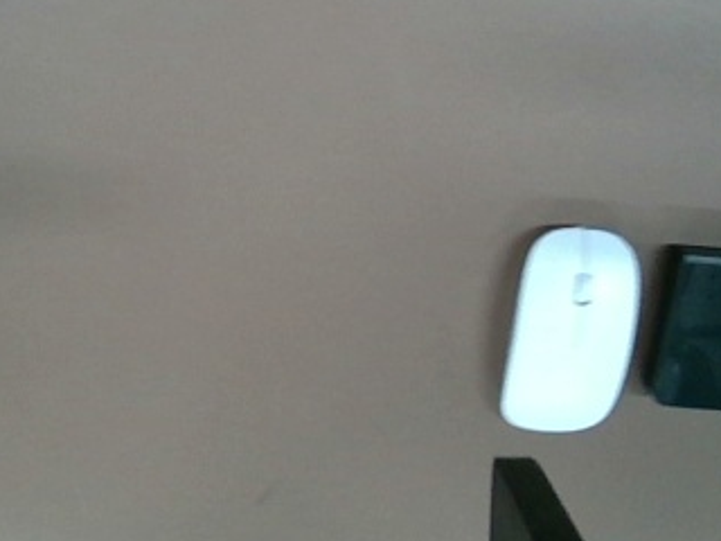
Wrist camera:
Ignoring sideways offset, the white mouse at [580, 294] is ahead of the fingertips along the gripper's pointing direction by 0.258 meters.
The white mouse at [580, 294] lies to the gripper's right.
